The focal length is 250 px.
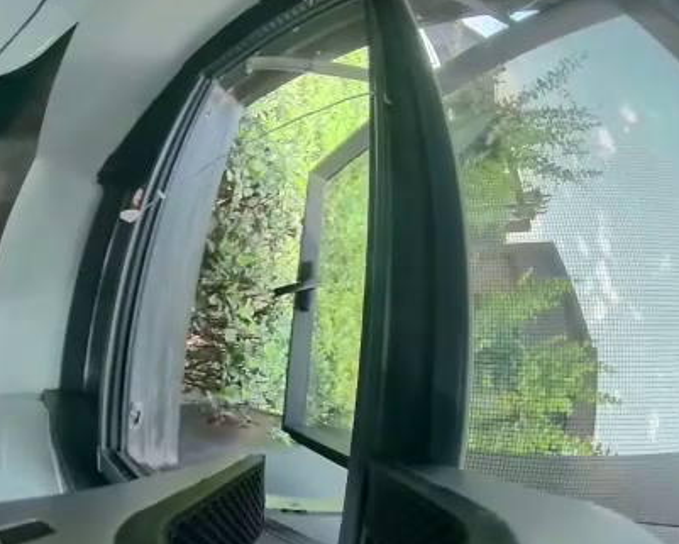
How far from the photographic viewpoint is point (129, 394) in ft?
0.759

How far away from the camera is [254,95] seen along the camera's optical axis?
1.717ft

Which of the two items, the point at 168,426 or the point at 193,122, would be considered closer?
the point at 168,426

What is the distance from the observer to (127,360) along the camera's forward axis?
0.795 feet

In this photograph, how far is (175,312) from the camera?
34.4 cm

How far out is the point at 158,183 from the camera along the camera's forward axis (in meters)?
0.324

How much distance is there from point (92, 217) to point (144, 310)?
696mm

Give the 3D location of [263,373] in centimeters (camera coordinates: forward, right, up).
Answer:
(58.3, -19.0, -24.9)

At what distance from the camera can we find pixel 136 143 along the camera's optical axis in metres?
0.595

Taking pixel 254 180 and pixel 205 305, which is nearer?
pixel 205 305

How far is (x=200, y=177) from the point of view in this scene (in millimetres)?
416

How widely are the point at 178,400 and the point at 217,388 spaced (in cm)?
19.2

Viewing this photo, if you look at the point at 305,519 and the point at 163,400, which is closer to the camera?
the point at 305,519

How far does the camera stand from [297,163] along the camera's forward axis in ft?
2.779

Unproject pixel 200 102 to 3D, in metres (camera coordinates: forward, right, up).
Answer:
(0.401, -0.237, 0.316)

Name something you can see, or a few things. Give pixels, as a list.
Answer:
- bar (397, 241)

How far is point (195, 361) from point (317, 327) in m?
0.286

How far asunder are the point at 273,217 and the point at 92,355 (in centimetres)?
68.4
